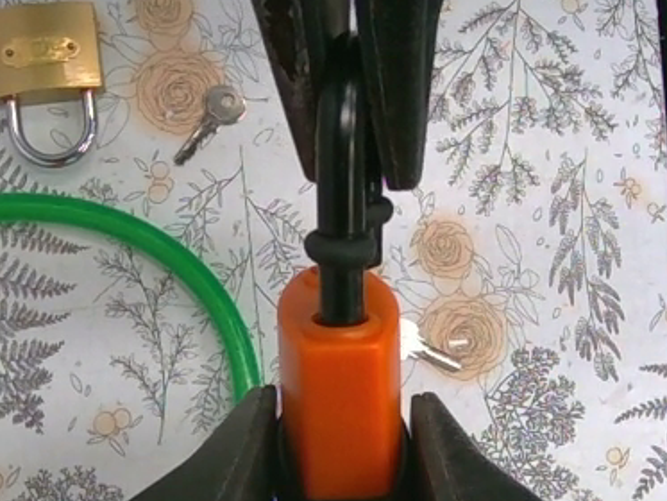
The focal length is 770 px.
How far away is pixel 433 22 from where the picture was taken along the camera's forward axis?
108mm

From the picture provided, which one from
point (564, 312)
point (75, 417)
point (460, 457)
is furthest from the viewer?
point (564, 312)

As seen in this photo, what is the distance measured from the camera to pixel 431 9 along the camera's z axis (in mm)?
104

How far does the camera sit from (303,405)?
11.3 cm

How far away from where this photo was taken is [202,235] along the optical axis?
0.353 m

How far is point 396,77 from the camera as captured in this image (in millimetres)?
108

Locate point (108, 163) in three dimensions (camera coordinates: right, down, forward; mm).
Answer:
(-102, -39, 355)

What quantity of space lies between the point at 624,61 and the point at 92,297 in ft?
0.914

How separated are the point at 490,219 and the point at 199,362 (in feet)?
0.493

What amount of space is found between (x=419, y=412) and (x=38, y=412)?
258mm

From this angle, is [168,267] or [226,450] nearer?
[226,450]

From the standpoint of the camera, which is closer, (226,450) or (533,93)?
(226,450)

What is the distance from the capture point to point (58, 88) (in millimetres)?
345

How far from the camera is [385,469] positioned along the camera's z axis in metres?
0.116

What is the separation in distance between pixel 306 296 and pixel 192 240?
23.9cm

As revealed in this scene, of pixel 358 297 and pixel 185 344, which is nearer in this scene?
pixel 358 297

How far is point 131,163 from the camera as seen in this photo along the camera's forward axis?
356 millimetres

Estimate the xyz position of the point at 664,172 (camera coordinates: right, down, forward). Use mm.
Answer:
(162, -38, 373)

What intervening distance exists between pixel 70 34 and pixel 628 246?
274mm

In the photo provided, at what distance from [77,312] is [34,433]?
0.056m

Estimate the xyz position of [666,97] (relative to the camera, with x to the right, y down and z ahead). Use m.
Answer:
(0.167, -0.077, 0.386)

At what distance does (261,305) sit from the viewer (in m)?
0.350

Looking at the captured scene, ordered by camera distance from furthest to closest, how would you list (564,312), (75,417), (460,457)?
(564,312) → (75,417) → (460,457)
